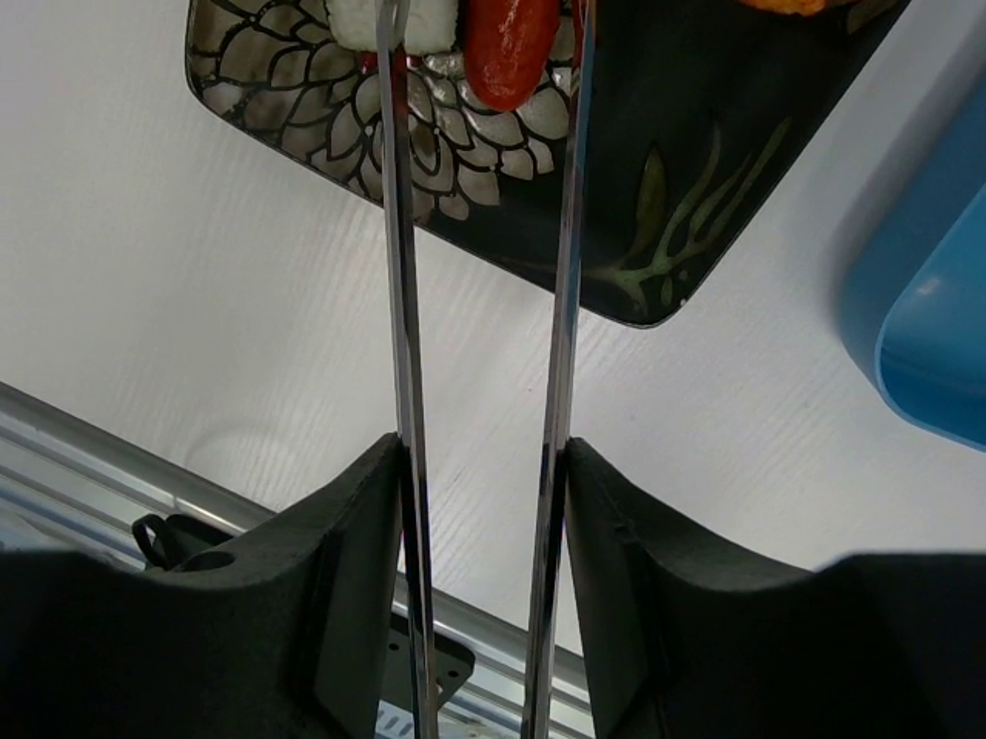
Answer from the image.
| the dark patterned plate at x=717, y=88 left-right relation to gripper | right |
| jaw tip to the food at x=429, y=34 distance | 12.9 centimeters |
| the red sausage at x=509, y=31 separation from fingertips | 12.5 centimeters |
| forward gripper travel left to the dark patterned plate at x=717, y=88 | 11.5 centimeters |
